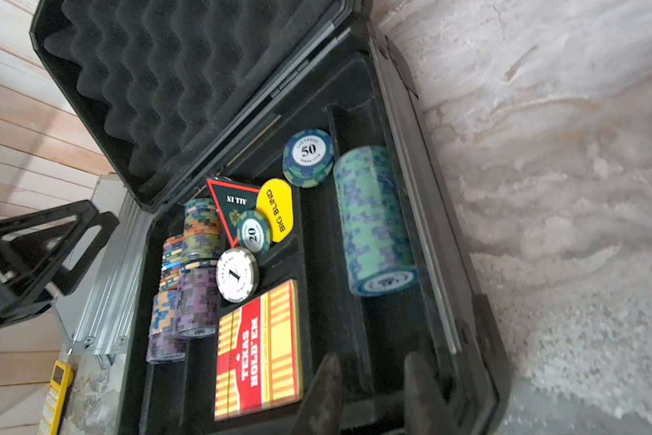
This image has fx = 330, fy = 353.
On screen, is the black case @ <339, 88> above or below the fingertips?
above
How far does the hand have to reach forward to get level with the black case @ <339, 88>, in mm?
183
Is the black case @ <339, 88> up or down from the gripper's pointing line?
up
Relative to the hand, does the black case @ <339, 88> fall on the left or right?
left
